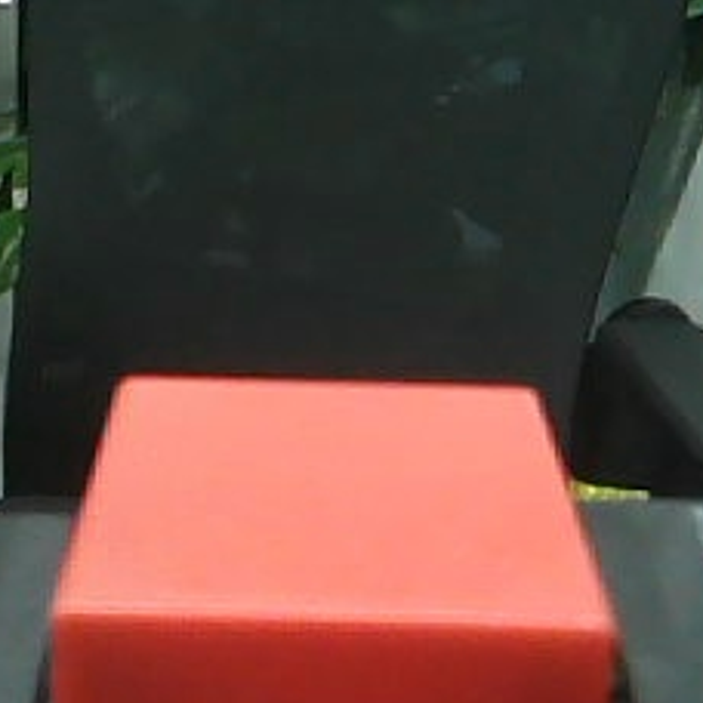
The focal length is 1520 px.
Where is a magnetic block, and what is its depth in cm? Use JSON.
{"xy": [337, 627], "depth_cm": 7.8}
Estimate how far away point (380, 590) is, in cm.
8.0
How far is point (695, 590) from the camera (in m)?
0.087
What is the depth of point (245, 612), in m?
0.078
